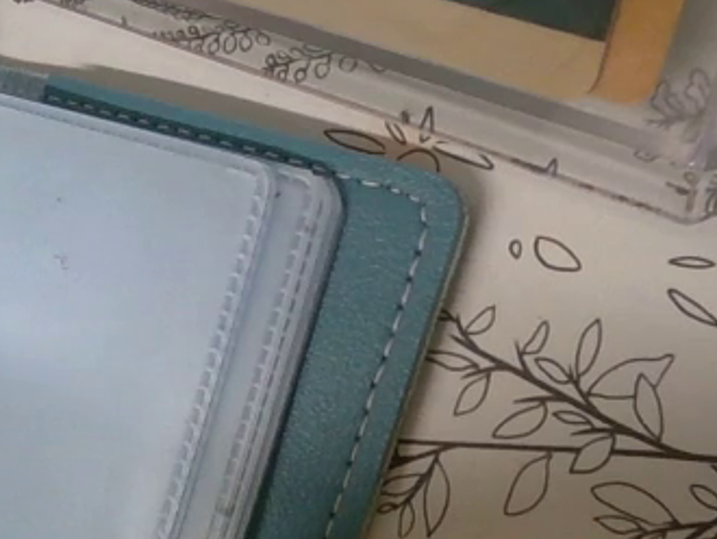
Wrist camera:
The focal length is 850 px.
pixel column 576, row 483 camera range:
3.4 inches
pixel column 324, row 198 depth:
3.6 inches
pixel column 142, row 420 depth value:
3.7 inches
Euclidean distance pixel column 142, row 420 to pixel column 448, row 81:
1.9 inches
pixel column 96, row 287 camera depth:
3.8 inches
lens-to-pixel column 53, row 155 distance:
4.0 inches
